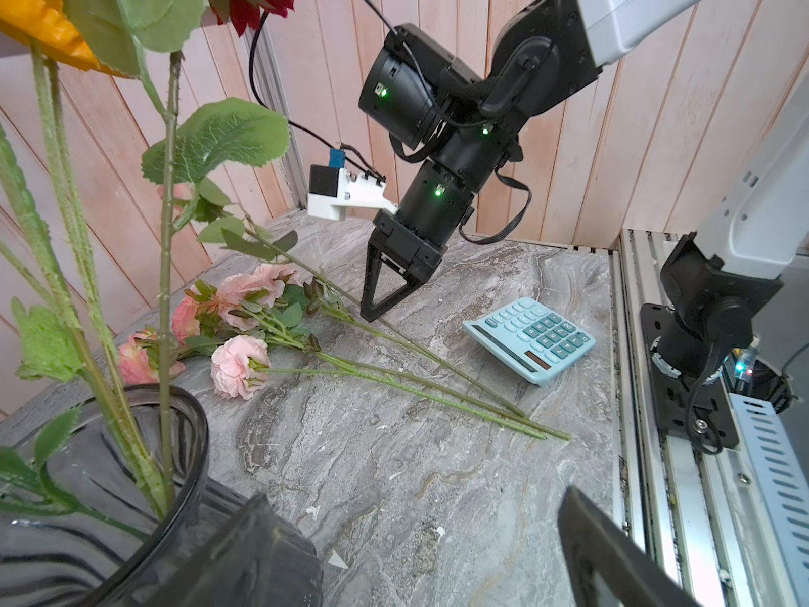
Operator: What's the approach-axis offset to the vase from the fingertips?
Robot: 21 mm
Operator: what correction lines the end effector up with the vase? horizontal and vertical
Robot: left 144 mm, down 67 mm
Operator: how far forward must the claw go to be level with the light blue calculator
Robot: 304 mm
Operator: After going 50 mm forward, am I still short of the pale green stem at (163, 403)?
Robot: yes
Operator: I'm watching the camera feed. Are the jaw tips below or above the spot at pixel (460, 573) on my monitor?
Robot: above
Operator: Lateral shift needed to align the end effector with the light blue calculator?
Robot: right 149 mm
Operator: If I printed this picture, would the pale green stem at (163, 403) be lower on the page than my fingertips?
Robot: no
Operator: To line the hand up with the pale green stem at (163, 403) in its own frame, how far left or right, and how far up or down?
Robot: left 123 mm, down 24 mm
